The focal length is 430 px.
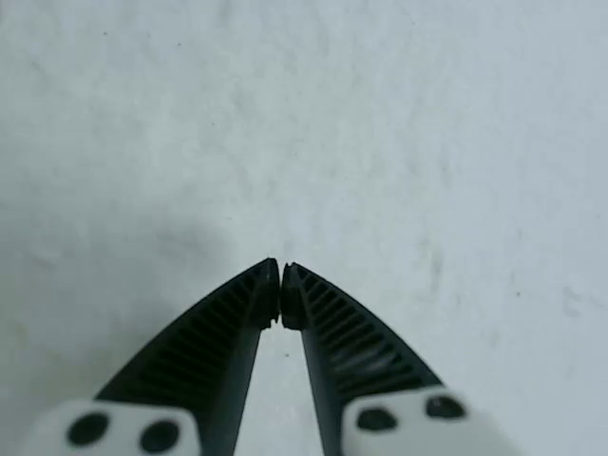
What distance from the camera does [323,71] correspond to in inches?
7.26

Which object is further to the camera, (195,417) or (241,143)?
(241,143)

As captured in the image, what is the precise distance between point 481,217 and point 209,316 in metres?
0.153

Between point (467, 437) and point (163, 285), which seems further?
point (163, 285)

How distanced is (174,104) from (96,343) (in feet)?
0.282

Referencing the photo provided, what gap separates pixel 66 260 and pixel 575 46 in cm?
28.8

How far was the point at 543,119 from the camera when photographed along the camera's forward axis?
0.772ft

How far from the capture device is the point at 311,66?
0.598ft

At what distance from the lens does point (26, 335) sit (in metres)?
0.131

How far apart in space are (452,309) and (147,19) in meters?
0.173

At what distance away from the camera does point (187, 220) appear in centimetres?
15.4

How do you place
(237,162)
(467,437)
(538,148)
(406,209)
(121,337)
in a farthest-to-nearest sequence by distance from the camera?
1. (538,148)
2. (406,209)
3. (237,162)
4. (121,337)
5. (467,437)

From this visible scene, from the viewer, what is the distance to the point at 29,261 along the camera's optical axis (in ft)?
0.440

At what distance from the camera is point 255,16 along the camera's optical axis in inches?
6.89

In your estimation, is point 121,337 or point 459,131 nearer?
point 121,337

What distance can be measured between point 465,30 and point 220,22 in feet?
0.420

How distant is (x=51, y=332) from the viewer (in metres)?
0.134

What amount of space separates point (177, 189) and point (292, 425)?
0.315 feet

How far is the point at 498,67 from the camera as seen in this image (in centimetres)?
22.6

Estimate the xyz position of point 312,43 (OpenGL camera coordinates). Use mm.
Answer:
(6, 76, -184)

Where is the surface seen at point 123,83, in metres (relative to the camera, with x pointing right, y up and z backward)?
(-0.061, 0.048, -0.152)

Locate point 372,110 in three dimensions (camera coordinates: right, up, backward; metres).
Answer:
(0.033, 0.049, -0.192)

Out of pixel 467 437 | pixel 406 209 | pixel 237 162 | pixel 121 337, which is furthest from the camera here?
pixel 406 209
